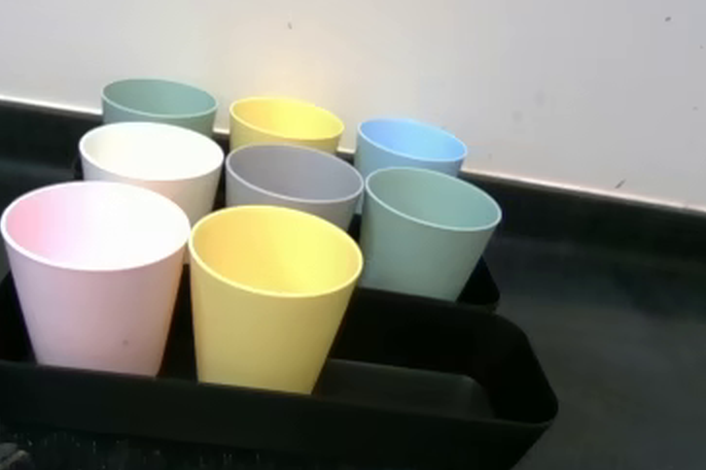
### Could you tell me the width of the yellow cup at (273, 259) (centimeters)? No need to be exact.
Just about 6 cm.

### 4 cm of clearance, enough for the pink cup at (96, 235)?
nope

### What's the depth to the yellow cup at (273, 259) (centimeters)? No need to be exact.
Depth: 30 cm.

